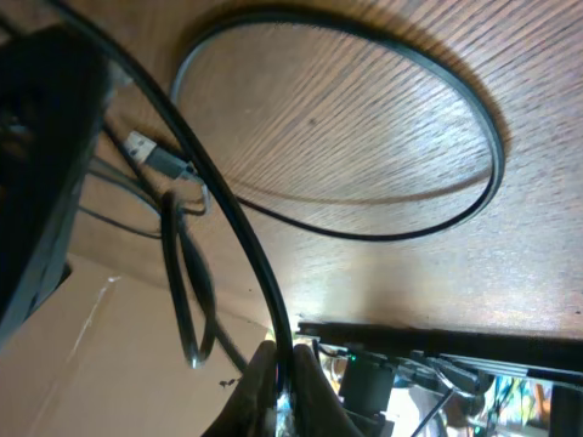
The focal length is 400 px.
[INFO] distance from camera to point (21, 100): 9 centimeters
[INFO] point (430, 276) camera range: 24 centimeters
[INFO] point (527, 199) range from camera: 13 centimeters
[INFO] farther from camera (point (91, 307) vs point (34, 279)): point (91, 307)
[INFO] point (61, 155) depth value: 10 centimeters
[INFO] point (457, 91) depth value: 10 centimeters
